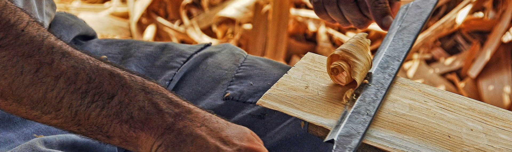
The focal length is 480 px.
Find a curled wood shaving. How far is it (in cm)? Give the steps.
Pixel: (350, 61)
Opposite edges: (335, 82), (367, 34)
Span in the image = √((367 − 335)² + (82 − 34)²) = 58 px
Actual span ≈ 7.5 cm
Distance = focal length × actual span ÷ span in the image = 480 × 7.5 ÷ 58 = 62.1 cm
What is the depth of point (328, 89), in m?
0.627
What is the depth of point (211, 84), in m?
0.765
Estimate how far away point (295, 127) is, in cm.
67.8
